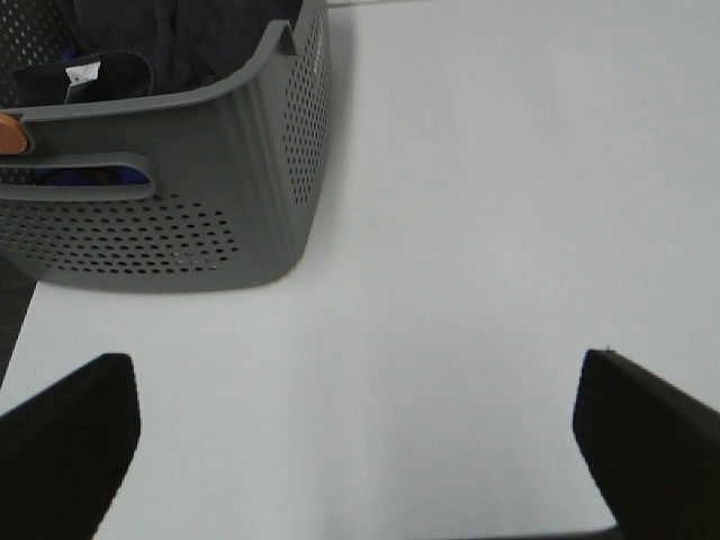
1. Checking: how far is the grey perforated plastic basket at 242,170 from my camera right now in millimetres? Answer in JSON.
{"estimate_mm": 328}
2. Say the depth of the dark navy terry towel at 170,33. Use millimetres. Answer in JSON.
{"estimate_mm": 493}
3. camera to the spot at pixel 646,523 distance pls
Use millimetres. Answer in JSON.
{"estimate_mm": 98}
